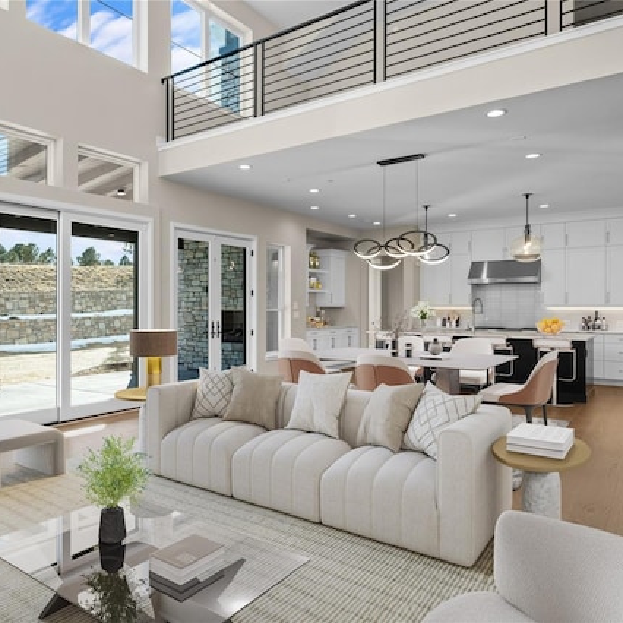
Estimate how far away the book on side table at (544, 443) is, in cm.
252.3
